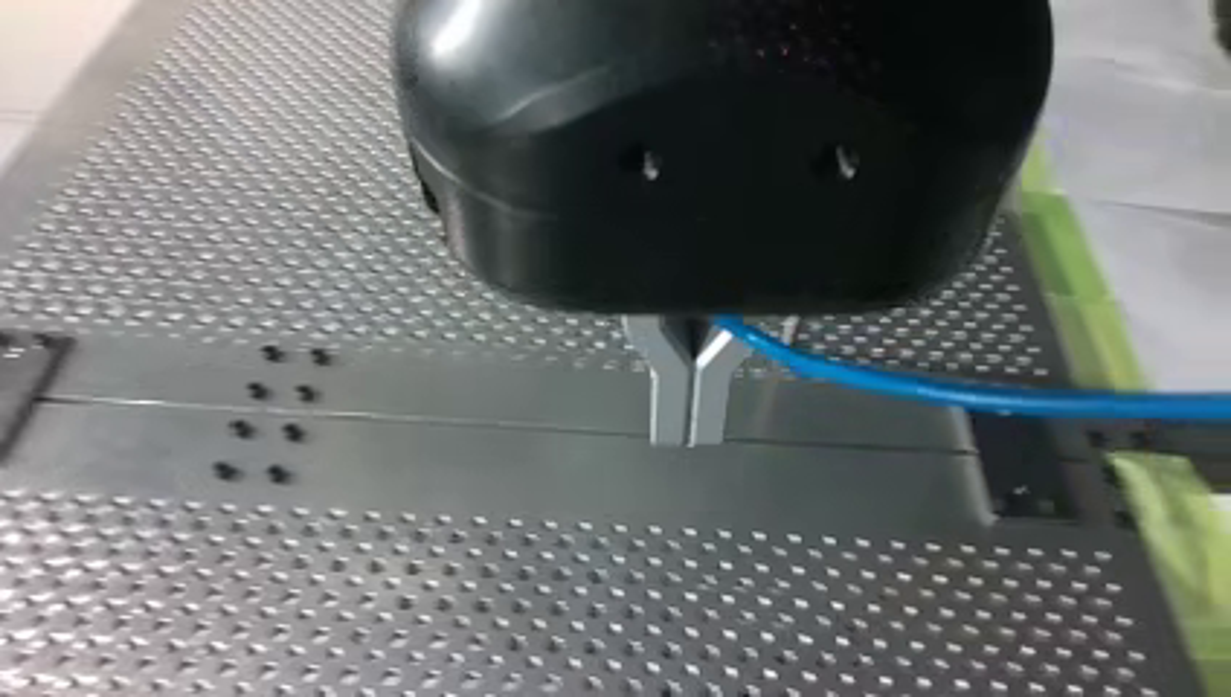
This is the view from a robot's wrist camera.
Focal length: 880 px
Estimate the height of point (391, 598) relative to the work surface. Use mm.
0 mm
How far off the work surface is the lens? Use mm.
439 mm
